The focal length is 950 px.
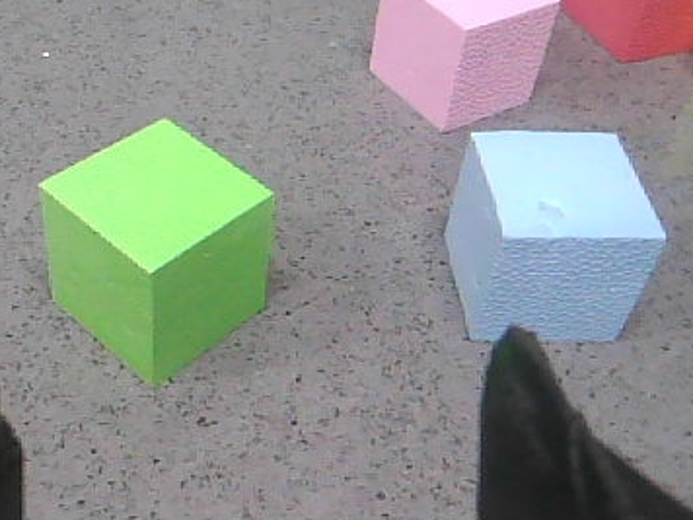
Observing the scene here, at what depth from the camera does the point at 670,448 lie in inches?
14.30

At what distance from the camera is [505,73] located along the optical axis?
0.481 metres

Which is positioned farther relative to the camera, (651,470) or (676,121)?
(676,121)

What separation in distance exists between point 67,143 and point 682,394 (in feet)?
0.950

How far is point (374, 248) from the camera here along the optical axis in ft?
1.375

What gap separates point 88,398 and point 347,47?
0.269 m

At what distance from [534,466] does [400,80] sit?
41.1 centimetres

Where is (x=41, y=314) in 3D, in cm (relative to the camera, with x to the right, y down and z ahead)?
(-12.0, 2.2, 36.9)

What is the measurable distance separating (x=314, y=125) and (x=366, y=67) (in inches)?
2.45

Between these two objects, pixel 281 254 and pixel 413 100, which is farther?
pixel 413 100

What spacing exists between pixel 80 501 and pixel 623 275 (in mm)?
213

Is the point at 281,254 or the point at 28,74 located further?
the point at 28,74

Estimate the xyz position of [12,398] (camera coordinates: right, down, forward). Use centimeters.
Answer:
(-12.1, 5.0, 34.1)

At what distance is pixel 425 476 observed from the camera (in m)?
0.340

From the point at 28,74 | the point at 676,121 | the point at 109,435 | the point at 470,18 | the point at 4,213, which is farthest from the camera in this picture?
the point at 676,121

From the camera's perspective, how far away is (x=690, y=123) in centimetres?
51.4

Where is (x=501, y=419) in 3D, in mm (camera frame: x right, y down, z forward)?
(18, 19, 114)

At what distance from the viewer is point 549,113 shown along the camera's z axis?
507 millimetres

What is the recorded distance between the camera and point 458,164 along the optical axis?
468mm

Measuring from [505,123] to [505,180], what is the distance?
13.5 centimetres

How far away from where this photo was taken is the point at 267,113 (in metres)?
0.479

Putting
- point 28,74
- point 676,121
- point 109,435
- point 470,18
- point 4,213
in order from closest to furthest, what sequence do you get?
1. point 109,435
2. point 4,213
3. point 470,18
4. point 28,74
5. point 676,121

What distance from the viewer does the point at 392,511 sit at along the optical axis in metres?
0.329
